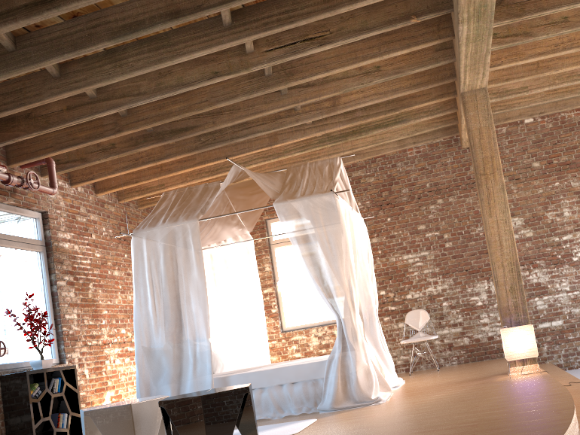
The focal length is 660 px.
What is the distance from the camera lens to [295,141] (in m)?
8.67

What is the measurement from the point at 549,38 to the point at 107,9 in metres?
4.73

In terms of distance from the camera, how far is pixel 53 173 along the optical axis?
7.69m

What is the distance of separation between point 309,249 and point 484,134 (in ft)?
7.67

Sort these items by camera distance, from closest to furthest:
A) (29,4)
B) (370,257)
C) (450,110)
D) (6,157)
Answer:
(29,4) → (6,157) → (370,257) → (450,110)

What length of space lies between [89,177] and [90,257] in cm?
102

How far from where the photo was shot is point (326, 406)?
20.2ft

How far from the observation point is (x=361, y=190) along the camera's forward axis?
10.2m

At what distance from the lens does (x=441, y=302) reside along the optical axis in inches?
378

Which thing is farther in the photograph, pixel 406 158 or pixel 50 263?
pixel 406 158

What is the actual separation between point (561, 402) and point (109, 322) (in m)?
6.19

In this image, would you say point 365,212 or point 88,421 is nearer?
point 88,421

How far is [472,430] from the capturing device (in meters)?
3.84

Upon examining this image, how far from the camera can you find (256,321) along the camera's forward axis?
336 inches

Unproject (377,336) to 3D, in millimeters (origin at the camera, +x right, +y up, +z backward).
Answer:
(1047, -1408, -7765)

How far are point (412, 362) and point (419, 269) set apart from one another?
4.58 ft

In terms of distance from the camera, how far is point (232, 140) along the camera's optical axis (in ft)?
26.9

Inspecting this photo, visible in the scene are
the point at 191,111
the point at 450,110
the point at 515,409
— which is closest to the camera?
the point at 515,409

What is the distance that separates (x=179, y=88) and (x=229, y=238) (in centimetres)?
267

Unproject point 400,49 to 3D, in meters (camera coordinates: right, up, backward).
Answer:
(1.08, 1.64, -6.61)

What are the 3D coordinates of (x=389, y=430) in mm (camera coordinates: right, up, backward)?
(684, -1455, -4391)

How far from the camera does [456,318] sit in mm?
9509

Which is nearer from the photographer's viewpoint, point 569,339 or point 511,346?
point 511,346
